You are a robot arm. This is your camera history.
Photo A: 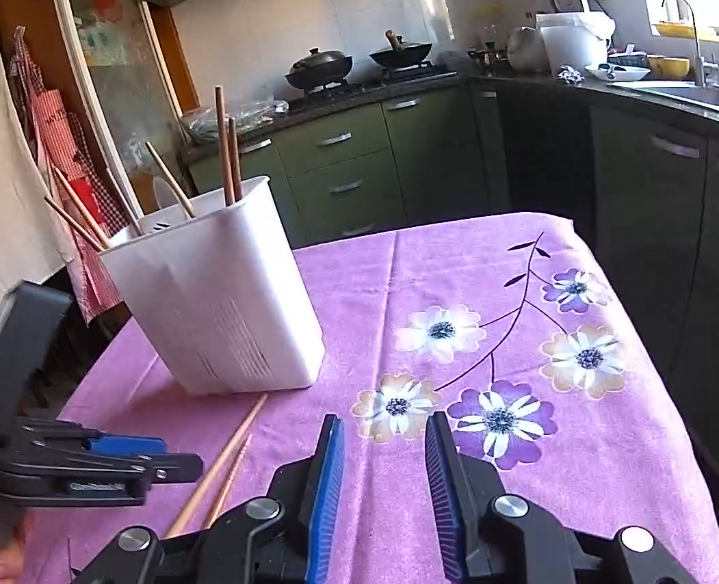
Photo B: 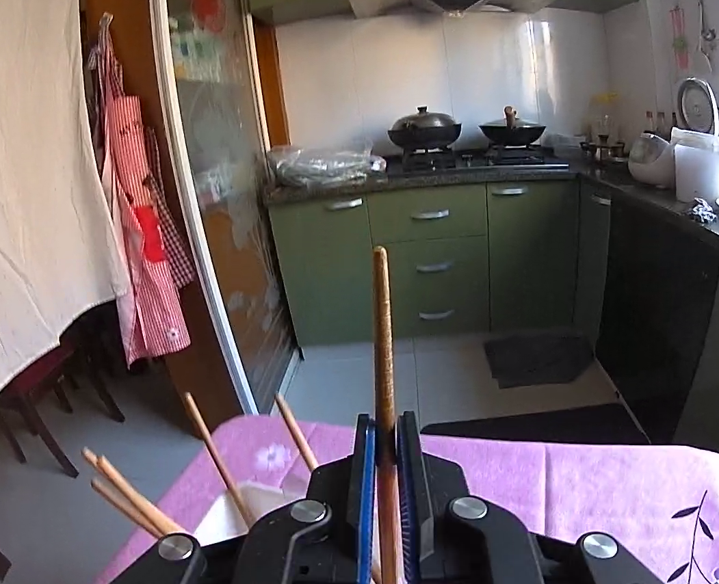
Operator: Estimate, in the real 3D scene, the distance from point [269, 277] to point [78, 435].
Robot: The distance is about 1.21 meters.
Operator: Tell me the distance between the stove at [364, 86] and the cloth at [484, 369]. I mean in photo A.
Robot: Close to 1.77 meters.
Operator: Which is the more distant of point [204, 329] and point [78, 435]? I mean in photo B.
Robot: That would be point [78, 435].
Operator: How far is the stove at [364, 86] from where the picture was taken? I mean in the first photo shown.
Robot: Somewhere near 1.75 meters.
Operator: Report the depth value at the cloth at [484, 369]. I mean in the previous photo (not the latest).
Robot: That's 0.29 meters.
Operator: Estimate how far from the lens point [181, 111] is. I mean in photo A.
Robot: It's 1.80 meters away.
